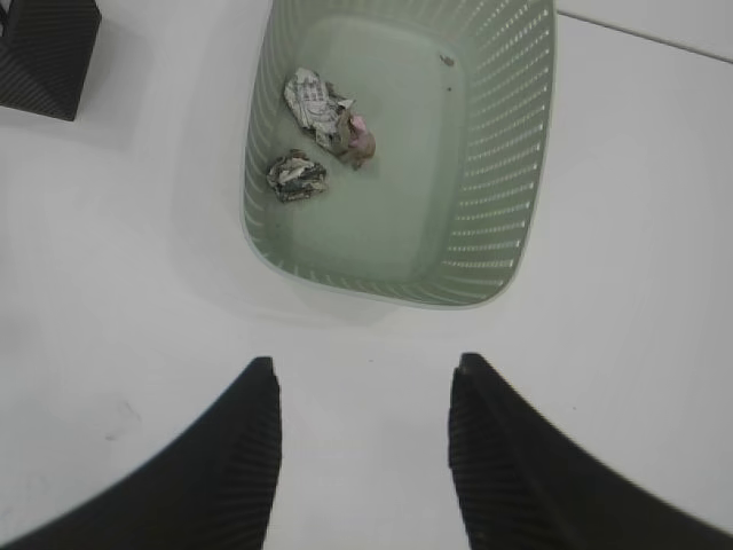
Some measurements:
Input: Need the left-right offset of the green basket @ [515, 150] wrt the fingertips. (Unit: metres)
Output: For the green basket @ [515, 150]: 0.095 metres to the right.
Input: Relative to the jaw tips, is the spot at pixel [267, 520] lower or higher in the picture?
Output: The spot at pixel [267, 520] is lower in the picture.
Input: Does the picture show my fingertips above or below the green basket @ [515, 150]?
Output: The fingertips appear below the green basket @ [515, 150] in the picture.
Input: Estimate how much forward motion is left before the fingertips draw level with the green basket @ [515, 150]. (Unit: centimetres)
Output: I'd say 22.8 centimetres.
